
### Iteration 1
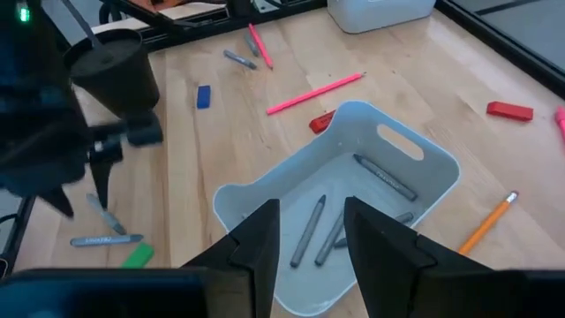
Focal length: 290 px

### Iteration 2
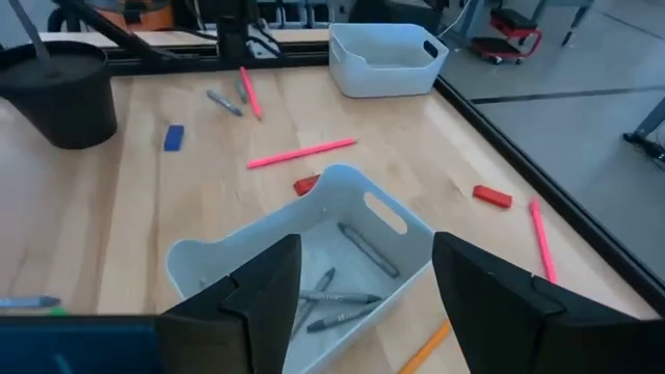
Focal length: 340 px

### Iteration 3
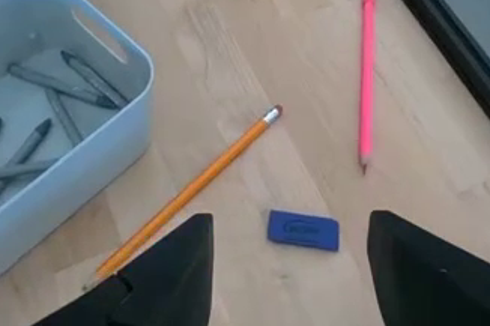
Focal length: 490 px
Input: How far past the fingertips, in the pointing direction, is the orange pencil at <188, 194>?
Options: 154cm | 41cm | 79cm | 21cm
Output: 21cm
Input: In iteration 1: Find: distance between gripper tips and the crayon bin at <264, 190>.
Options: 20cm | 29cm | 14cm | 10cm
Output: 20cm
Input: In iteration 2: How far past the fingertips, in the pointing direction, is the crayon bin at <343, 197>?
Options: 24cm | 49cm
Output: 24cm
